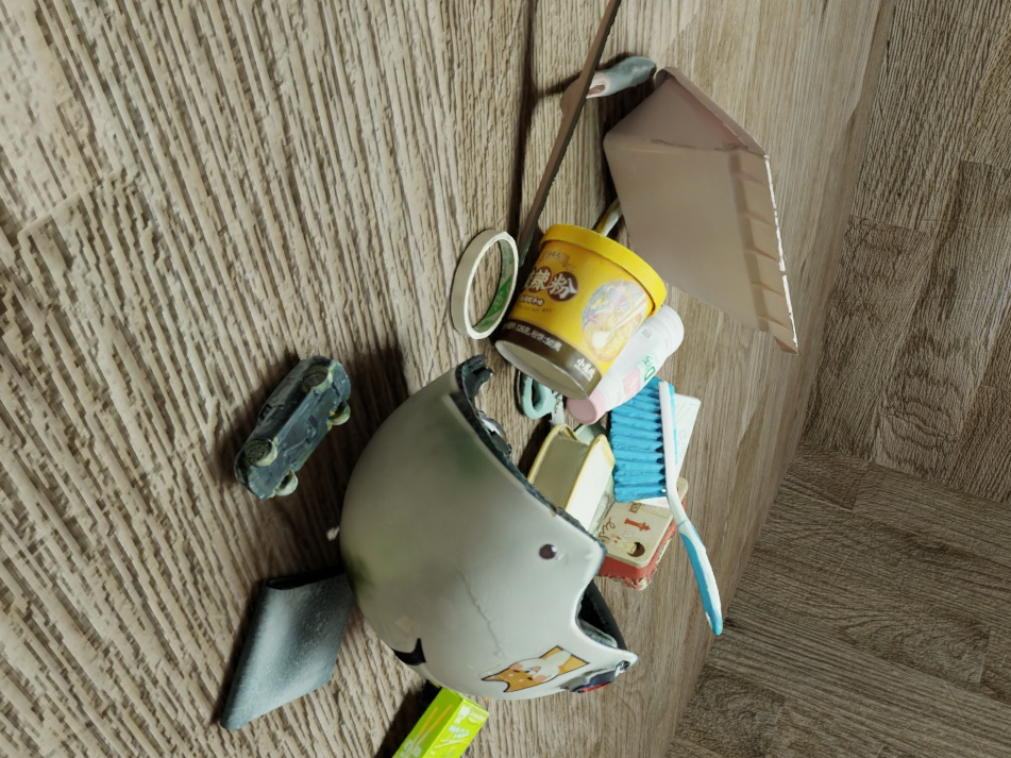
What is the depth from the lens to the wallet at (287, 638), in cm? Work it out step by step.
Edges: (342, 568), (222, 726)
Actual size across the view ~ 13.5 cm
Apparent size = sqrt((342 - 222)**2 + (726 - 568)**2) = 198 px
Focal length ~ 980 px
Distance from the camera = focal length * actual size / apparent size = 980 * 13.5 / 198 = 66.8 cm
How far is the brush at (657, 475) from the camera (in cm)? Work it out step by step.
Edges: (657, 377), (715, 634)
Actual size across the view ~ 29.3 cm
Apparent size = sqrt((715 - 657)**2 + (634 - 377)**2) = 263 px
Distance from the camera = focal length * actual size / apparent size = 980 * 29.3 / 263 = 109.2 cm
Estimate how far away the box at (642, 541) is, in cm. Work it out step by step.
Edges: (639, 502), (639, 590)
Actual size across the view ~ 12.4 cm
Apparent size = 590 - 502 = 88 px
Distance from the camera = focal length * actual size / apparent size = 980 * 12.4 / 88 = 138.1 cm
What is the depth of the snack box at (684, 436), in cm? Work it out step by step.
Edges: (688, 395), (653, 506)
Actual size across the view ~ 15.8 cm
Apparent size = sqrt((688 - 653)**2 + (506 - 395)**2) = 116 px
Distance from the camera = focal length * actual size / apparent size = 980 * 15.8 / 116 = 133.5 cm
